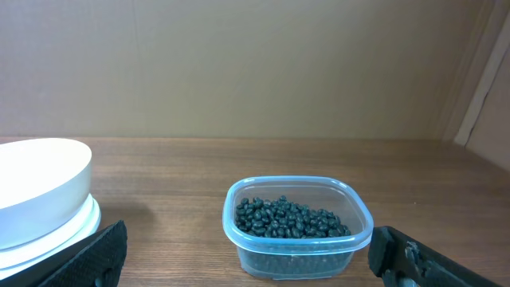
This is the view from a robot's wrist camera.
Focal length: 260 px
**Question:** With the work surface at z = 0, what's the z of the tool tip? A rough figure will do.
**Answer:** 0.19 meters

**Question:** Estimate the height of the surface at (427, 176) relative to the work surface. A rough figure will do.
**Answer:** 0.00 meters

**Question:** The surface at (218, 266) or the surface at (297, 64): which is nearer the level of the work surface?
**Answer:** the surface at (218, 266)

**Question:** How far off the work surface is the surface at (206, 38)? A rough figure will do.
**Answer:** 0.22 meters

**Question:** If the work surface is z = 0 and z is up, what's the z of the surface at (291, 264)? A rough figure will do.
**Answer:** 0.04 meters

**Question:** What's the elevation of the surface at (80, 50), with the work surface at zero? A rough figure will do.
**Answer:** 0.20 meters

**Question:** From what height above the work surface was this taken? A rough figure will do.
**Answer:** 0.26 meters

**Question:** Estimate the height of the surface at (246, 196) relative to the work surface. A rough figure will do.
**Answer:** 0.06 meters

